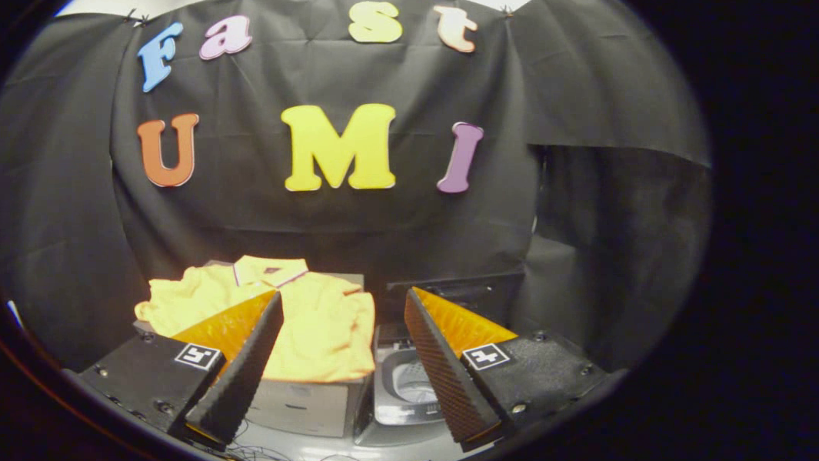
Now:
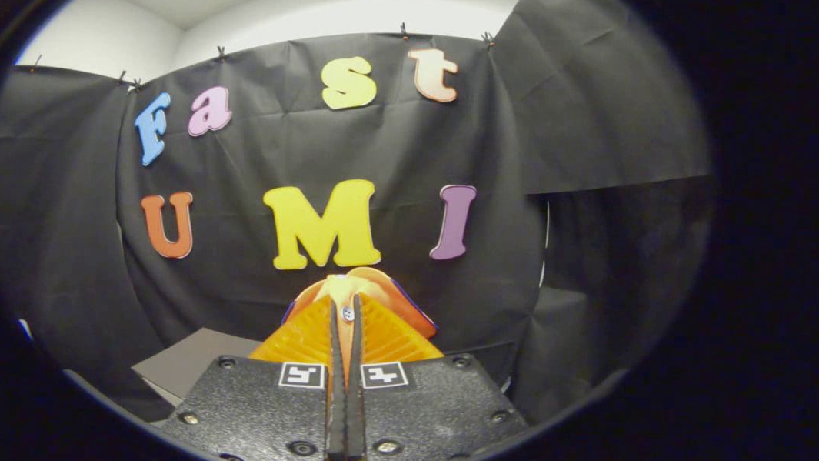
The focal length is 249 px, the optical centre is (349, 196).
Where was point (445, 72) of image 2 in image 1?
[466, 29]
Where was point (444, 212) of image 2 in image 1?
[454, 147]
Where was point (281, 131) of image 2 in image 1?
[304, 55]
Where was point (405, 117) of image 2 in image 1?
[427, 58]
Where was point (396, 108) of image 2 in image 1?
[418, 49]
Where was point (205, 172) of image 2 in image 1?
[216, 93]
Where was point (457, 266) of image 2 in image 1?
[459, 202]
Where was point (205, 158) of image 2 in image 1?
[217, 80]
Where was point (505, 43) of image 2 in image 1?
[524, 17]
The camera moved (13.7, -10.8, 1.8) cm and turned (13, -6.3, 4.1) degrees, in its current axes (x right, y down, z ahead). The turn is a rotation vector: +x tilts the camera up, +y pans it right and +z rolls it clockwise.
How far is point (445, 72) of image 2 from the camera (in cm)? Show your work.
Match in image 1: (466, 29)
Lens distortion: too large to triangulate
Depth by eye ≈ 77.7 cm
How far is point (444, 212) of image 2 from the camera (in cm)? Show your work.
Match in image 1: (454, 147)
Lens distortion: too large to triangulate
Depth by eye ≈ 77.7 cm
